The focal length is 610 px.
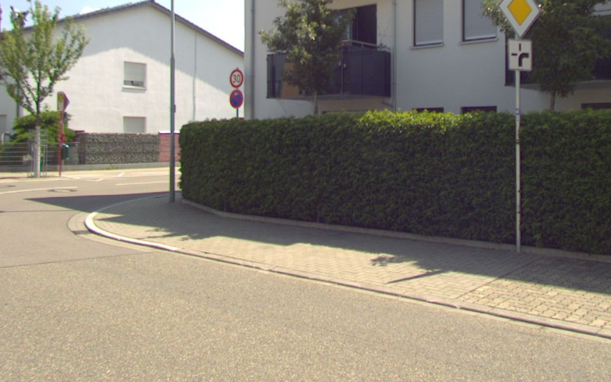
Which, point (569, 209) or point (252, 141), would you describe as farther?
point (252, 141)

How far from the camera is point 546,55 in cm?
863

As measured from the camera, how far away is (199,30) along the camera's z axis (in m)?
35.6

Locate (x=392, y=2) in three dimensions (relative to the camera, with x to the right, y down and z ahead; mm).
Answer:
(2262, -4744, 15318)

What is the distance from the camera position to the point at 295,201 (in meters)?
11.2

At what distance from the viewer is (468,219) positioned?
883cm

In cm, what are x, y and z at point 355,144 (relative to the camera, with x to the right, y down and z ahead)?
(84, -76, 1008)

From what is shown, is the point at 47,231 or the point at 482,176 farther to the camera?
the point at 47,231

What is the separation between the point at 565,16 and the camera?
8.34 meters

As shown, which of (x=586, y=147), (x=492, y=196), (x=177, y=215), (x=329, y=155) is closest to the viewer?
(x=586, y=147)

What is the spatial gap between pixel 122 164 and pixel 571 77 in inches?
982

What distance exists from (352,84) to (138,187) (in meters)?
10.1

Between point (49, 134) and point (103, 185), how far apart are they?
7.68 m

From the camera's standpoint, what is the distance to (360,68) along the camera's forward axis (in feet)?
47.4

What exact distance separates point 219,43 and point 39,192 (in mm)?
20103

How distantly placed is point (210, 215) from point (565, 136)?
7.48 metres

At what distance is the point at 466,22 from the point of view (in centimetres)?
1407

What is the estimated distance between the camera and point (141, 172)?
2860 centimetres

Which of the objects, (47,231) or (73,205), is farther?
(73,205)

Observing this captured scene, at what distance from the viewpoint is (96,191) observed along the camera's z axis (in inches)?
773

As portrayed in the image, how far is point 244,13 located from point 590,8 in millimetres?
12484

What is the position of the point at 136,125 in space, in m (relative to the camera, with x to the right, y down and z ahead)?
(-9.15, -3.50, 33.63)

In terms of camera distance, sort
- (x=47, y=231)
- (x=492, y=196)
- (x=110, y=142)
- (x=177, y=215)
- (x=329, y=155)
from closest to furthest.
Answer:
1. (x=492, y=196)
2. (x=329, y=155)
3. (x=47, y=231)
4. (x=177, y=215)
5. (x=110, y=142)
